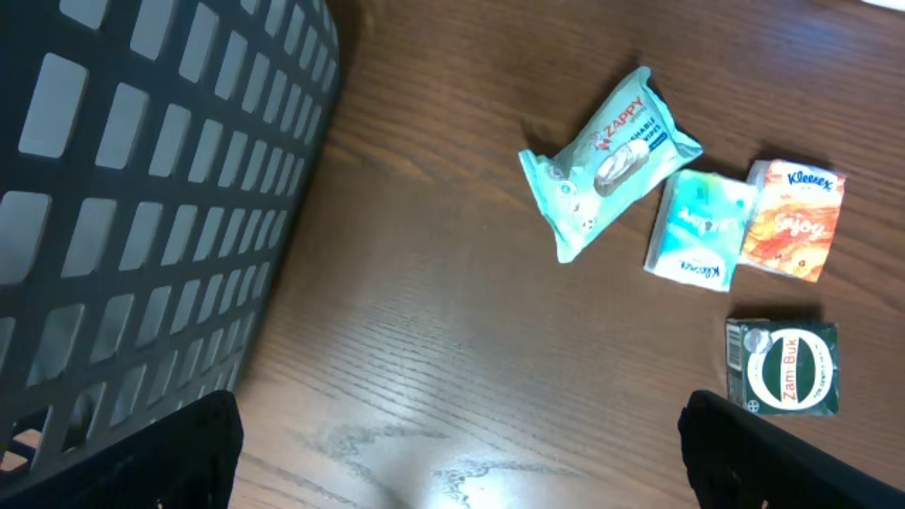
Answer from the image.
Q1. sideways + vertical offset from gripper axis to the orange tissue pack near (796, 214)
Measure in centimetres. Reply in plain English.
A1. Aligning the claw with the orange tissue pack near (796, 214) in the tool frame takes 22.3 cm right and 3.4 cm down.

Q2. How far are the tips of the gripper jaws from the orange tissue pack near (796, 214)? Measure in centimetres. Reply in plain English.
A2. The Euclidean distance from the gripper fingertips to the orange tissue pack near (796, 214) is 30.7 cm.

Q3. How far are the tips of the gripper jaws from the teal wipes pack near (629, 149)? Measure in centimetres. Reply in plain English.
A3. The Euclidean distance from the gripper fingertips to the teal wipes pack near (629, 149) is 25.2 cm.

